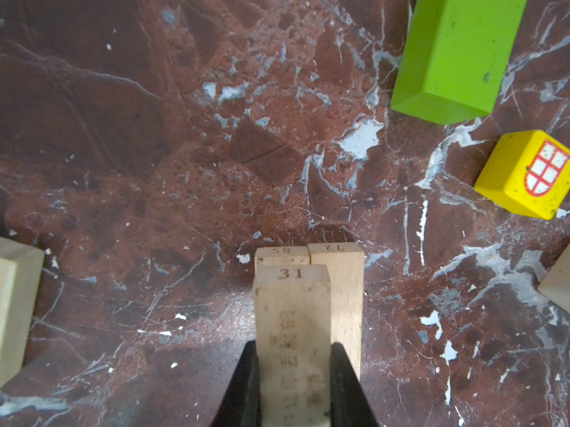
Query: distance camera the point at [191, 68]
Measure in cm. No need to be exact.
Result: 11 centimetres
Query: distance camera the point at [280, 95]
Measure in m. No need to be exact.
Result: 0.12 metres
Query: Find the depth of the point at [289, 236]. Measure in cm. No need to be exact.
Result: 13 centimetres
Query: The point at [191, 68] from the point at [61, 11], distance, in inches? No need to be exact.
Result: 2 inches
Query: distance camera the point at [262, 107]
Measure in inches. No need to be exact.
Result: 5 inches
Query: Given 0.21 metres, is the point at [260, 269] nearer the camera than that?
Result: yes
